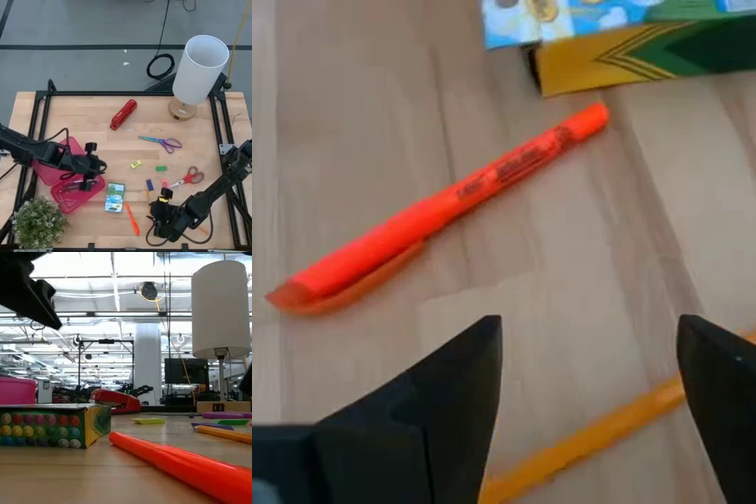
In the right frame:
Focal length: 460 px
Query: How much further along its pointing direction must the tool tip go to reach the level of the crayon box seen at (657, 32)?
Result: The crayon box seen at (657, 32) is 0.087 m ahead.
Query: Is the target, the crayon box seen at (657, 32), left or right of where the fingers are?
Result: Going by the photo, right.
